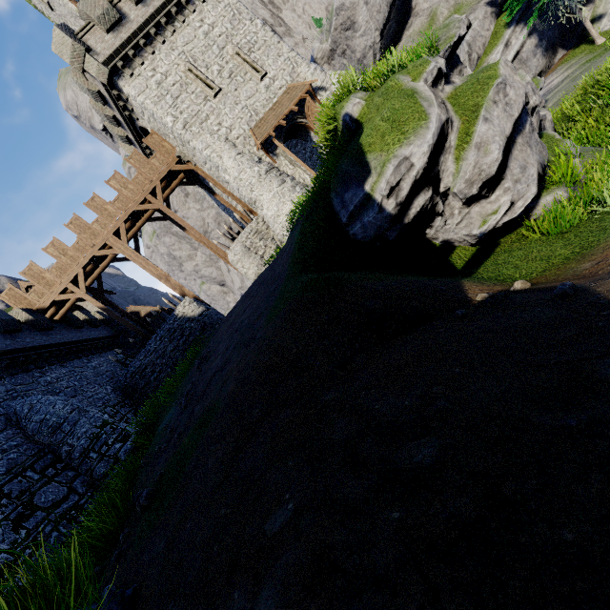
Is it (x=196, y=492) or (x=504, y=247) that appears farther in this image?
(x=504, y=247)

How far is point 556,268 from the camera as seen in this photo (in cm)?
591

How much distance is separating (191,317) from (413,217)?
1750cm

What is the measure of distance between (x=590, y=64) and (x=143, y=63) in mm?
27232

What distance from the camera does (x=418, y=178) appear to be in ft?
22.5

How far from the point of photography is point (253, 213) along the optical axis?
2308cm

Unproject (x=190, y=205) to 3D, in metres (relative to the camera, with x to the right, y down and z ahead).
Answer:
(-18.32, -15.89, 48.66)

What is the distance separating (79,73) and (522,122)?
25.8 m

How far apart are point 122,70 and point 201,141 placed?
6.00 meters

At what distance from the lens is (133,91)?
1884 centimetres

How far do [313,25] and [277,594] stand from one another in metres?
55.1

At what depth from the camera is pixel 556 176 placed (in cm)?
801

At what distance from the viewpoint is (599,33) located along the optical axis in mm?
19859

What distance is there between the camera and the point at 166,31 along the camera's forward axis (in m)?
19.3

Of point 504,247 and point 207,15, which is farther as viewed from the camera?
point 207,15

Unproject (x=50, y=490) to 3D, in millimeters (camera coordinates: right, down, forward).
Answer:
(-8653, 6292, 10352)

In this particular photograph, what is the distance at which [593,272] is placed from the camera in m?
4.97

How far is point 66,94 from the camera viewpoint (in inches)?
2633

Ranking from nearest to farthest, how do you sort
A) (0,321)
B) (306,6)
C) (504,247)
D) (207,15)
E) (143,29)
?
(504,247) < (0,321) < (143,29) < (207,15) < (306,6)

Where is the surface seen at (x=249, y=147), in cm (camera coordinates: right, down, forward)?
(-368, -1040, 2011)

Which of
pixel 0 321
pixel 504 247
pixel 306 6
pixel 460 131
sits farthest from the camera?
pixel 306 6

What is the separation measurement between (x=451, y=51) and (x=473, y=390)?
1209 cm

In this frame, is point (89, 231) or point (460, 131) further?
point (89, 231)
